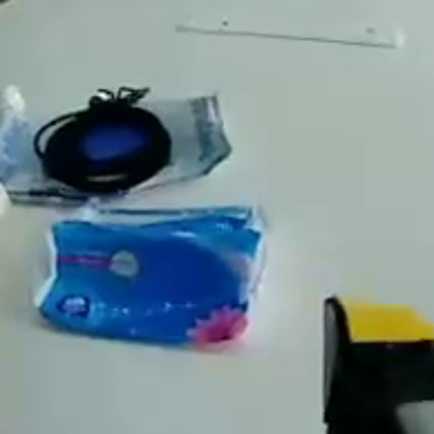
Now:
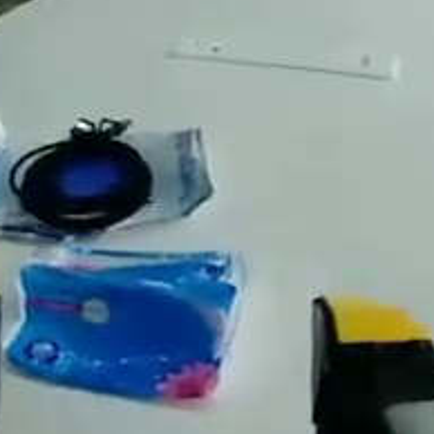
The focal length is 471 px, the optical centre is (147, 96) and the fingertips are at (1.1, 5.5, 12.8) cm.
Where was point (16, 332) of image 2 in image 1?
[47, 289]
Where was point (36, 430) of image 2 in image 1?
[66, 381]
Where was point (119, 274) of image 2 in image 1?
[146, 228]
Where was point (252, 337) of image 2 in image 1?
[275, 287]
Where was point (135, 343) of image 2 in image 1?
[164, 292]
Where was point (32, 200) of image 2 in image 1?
[56, 165]
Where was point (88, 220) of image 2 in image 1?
[111, 182]
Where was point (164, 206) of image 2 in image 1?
[185, 166]
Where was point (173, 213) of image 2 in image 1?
[194, 172]
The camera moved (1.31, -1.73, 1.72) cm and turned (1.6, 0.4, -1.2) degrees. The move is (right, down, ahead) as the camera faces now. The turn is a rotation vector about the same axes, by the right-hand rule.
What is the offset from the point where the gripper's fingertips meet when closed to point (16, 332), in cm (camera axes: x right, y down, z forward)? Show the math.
Same point in image 1: (47, 289)
Lens distortion: too large to triangulate
Depth ≈ 26.0 cm
Right of the camera ≈ -8.2 cm
Down from the camera ≈ 14.8 cm
Offset = (right, down, depth) − fingertips = (-8.2, 14.8, 26.0) − (1.1, 5.5, 12.8) = (-9.3, 9.3, 13.2) cm
Between the fingers? no
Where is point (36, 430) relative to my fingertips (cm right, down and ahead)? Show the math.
Same point in image 1: (66, 381)
Lens distortion: too large to triangulate
Depth ≈ 20.7 cm
Right of the camera ≈ -6.1 cm
Down from the camera ≈ 18.5 cm
Offset = (right, down, depth) − fingertips = (-6.1, 18.5, 20.7) − (1.1, 5.5, 12.8) = (-7.2, 13.0, 7.9) cm
Between the fingers? no
